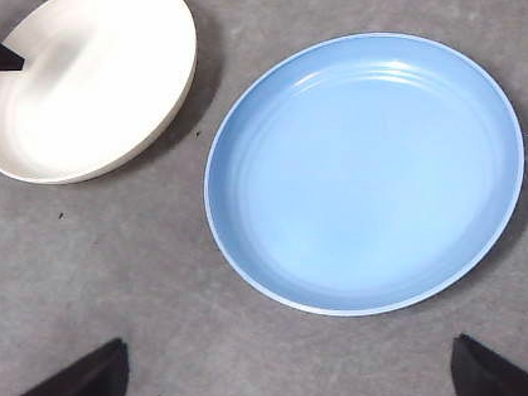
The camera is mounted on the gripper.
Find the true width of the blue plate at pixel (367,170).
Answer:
About 198 mm, judging by the image.
